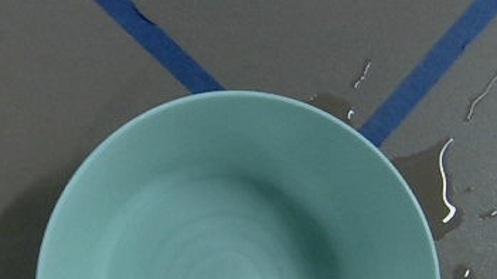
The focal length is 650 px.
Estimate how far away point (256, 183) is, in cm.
23.4
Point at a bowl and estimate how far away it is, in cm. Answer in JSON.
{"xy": [234, 232], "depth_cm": 23.7}
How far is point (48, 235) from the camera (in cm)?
18.9
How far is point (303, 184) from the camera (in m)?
0.227
